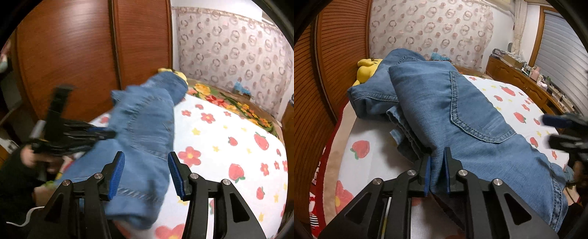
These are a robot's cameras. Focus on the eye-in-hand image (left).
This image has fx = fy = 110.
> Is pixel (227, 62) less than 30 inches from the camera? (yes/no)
No
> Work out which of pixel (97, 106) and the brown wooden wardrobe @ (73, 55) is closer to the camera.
The brown wooden wardrobe @ (73, 55)
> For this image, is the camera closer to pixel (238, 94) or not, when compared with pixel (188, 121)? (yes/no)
No
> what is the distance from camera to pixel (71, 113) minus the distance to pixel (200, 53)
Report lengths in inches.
-41.4 inches
